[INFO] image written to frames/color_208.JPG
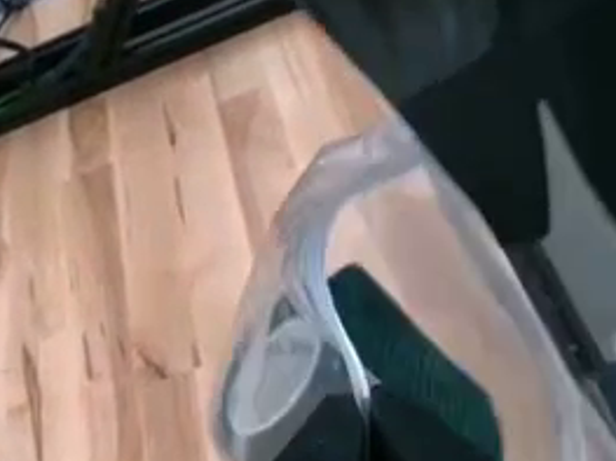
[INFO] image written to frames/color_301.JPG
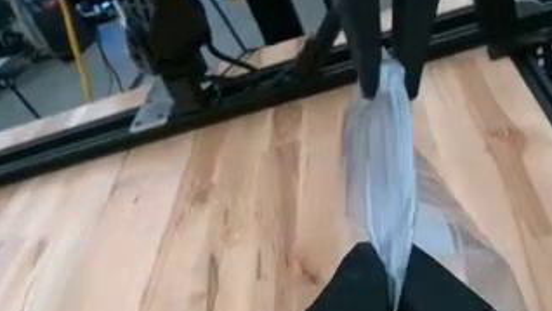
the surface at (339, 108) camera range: 24.9 inches
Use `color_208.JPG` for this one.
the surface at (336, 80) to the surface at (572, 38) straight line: 16.3 inches
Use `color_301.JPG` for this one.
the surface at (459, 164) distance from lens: 19.0 inches
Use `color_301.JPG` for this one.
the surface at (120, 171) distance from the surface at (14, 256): 5.8 inches
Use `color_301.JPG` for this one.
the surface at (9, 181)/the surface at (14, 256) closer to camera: the surface at (14, 256)
